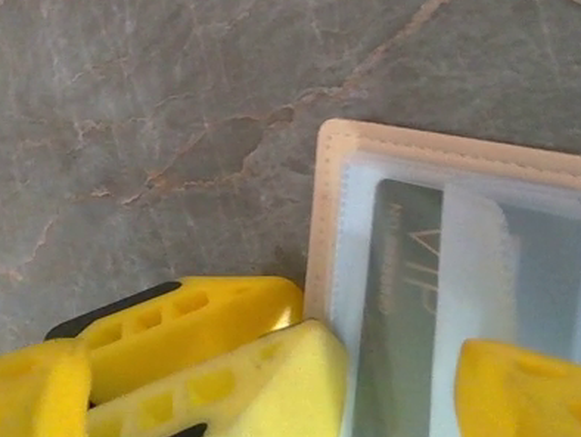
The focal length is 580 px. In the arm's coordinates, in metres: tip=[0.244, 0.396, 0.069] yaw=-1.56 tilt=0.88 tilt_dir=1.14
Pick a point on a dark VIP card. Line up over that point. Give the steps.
Dark VIP card: pixel (392, 390)
Going straight down, the gripper lands at: (423, 299)
Gap right in the picture: about -0.006 m
Gap up in the picture: about -0.022 m
Picture right, in the arm's axes = (cos(yaw), sin(yaw)) = (cos(-1.56), sin(-1.56)) = (0.011, -1.000)
Picture up, in the arm's axes = (-sin(yaw), cos(yaw)) = (1.000, 0.011)
Move = gap right * picture right + gap up * picture up = -0.006 * (0.011, -1.000) + (-0.022) * (1.000, 0.011) = (-0.022, 0.006) m
Target = tip + move = (0.244, 0.396) + (-0.022, 0.006) = (0.222, 0.402) m
Distance to move = sqrt((-0.022)^2 + 0.006^2) = 0.023 m
Lined up already (within 0.02 m)? 0.023 >= 0.02, so no
